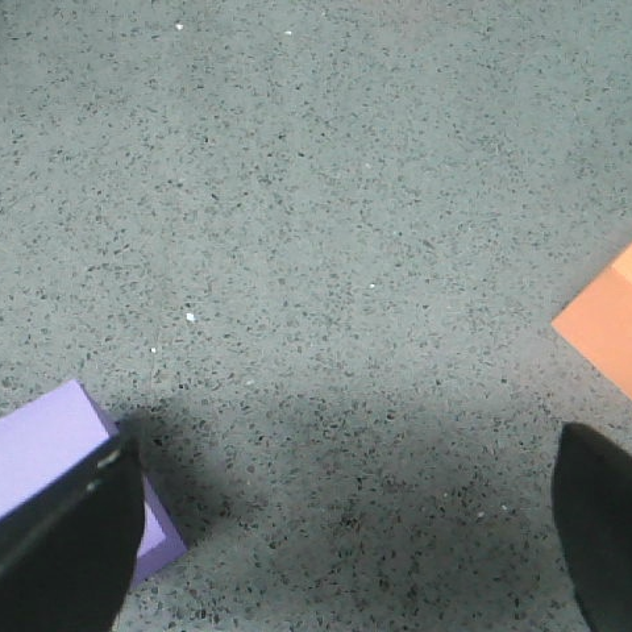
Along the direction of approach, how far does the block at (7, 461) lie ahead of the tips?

Close to 6.9 centimetres.

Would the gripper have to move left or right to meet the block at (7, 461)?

Looks like left.

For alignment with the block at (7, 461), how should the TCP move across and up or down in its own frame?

It's 10.6 centimetres to the left and 4.4 centimetres down.

